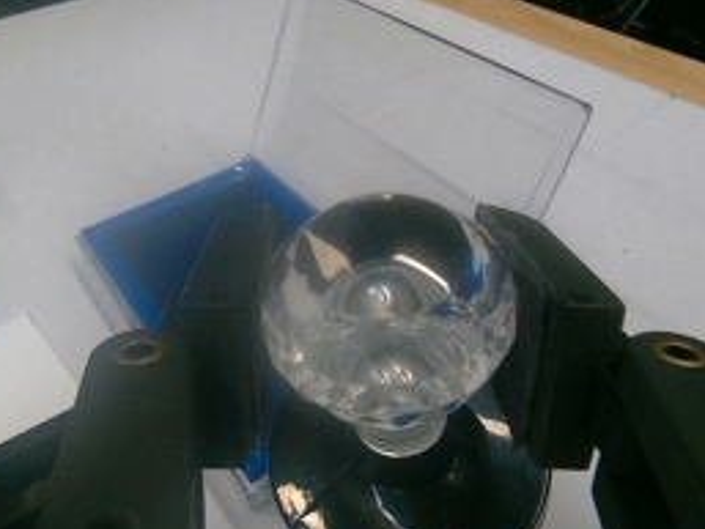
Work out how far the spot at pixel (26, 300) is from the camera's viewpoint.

The distance from the camera to the spot at pixel (26, 300) is 0.233 metres.

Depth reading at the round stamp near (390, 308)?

The depth at the round stamp near (390, 308) is 0.082 metres.

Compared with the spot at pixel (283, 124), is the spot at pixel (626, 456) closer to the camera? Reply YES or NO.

YES

